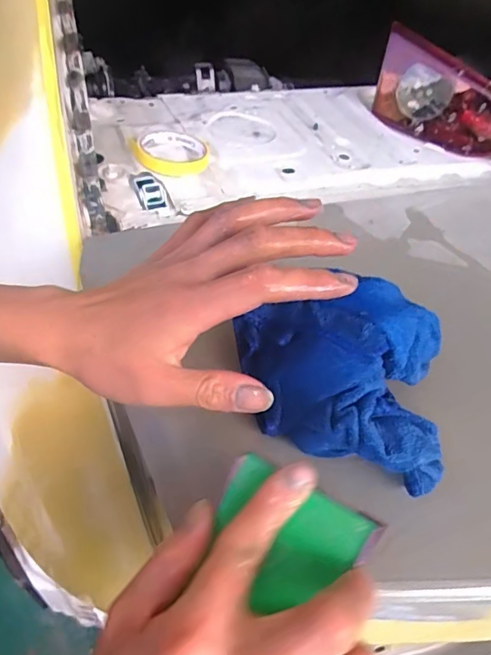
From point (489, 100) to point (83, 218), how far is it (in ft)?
1.966

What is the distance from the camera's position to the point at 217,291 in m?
0.246

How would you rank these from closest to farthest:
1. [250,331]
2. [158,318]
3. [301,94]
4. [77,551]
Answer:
[158,318] → [250,331] → [77,551] → [301,94]

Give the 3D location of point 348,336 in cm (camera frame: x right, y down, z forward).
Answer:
(5.6, 0.6, 26.9)

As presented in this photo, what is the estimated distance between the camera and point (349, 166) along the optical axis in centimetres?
67.5

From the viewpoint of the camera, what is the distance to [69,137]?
0.530m

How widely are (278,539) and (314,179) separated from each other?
20.19 inches

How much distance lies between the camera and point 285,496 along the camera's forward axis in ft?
0.713

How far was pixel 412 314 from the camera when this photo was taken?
27.0cm

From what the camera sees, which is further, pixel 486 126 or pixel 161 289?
pixel 486 126

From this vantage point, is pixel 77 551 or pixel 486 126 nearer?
pixel 77 551

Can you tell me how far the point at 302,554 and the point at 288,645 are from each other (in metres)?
0.050

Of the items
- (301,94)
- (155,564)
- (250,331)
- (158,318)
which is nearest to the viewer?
(155,564)

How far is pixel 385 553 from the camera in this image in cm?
24.1

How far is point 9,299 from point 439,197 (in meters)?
0.434

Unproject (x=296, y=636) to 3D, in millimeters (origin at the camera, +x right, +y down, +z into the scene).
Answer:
(19, 116, 170)

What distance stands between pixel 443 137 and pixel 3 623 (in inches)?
55.61

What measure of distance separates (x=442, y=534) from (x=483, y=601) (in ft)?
0.114

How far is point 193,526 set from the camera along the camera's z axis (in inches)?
8.75

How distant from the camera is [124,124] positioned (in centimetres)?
66.2

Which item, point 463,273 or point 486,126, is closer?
point 463,273

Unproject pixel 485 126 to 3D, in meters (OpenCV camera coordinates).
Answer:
(0.345, -0.287, 0.745)

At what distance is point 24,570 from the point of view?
1.899 ft
